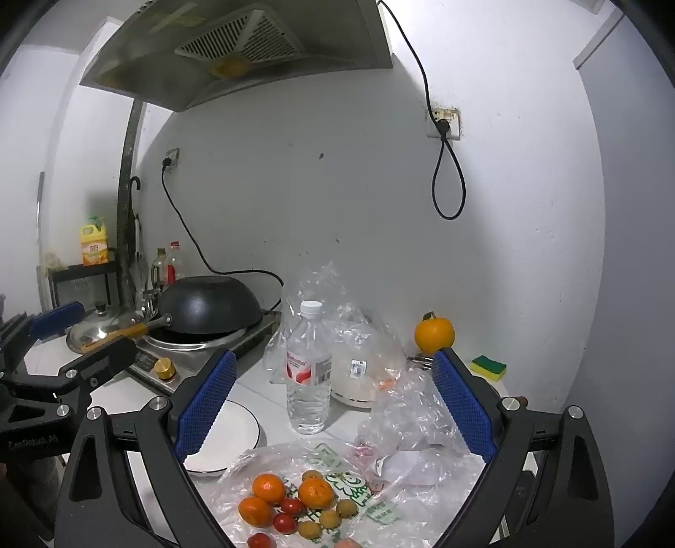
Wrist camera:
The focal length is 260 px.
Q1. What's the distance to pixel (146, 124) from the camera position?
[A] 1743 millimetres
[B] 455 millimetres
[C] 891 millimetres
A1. [C]

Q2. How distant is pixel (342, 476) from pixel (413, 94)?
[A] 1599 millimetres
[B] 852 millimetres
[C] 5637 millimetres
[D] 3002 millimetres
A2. [B]

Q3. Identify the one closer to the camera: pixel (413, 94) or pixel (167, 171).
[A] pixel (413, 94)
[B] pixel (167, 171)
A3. [A]

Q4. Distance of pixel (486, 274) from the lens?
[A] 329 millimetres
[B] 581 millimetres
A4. [B]

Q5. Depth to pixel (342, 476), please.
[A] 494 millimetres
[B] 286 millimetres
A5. [B]

